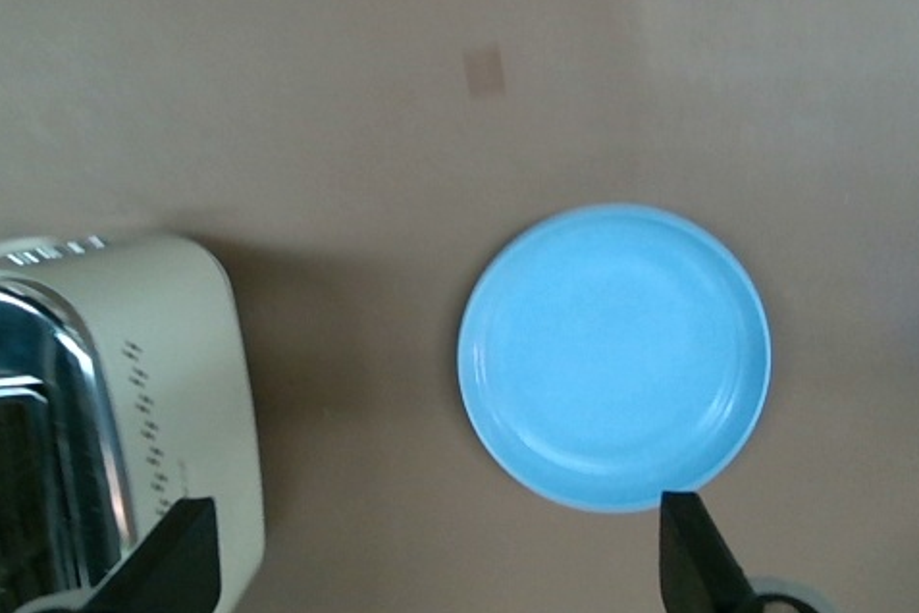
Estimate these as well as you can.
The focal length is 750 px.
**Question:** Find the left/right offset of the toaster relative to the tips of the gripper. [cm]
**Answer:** 17.6 centimeters left

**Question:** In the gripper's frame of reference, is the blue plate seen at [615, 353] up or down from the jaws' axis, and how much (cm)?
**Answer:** 4.8 centimeters down

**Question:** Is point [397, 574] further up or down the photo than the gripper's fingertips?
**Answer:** down

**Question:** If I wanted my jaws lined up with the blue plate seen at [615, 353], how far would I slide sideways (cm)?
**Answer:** 9.1 centimeters right

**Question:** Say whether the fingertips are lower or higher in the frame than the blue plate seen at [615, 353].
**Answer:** lower

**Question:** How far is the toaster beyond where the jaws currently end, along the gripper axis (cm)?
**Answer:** 15.2 centimeters

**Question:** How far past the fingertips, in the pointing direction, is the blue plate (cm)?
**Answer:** 32.1 centimeters

